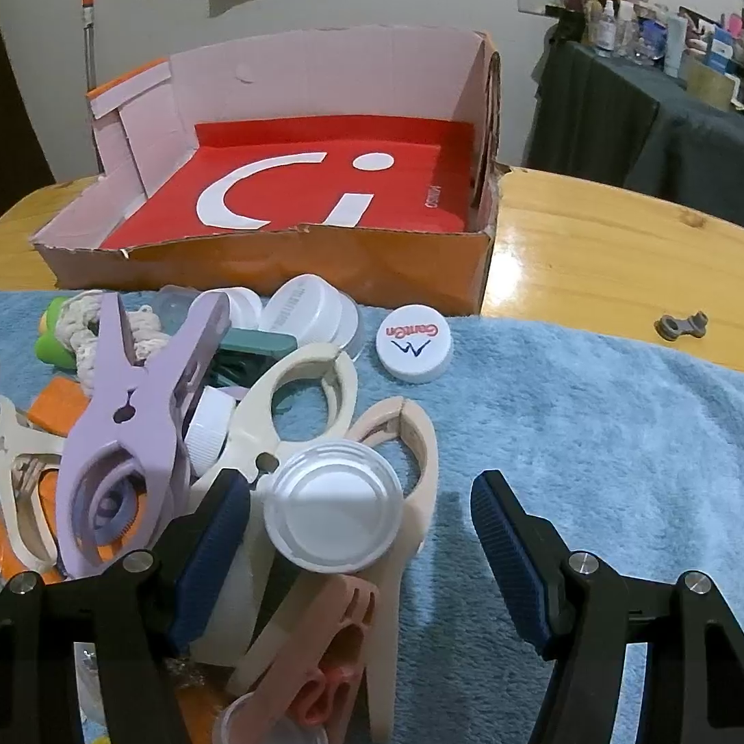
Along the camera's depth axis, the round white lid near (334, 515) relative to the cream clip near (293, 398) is closer.
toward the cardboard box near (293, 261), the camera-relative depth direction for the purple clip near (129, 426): farther
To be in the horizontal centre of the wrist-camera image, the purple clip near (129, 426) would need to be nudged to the right.
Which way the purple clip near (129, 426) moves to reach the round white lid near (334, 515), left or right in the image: right.
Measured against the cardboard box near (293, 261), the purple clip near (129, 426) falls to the left in the image.
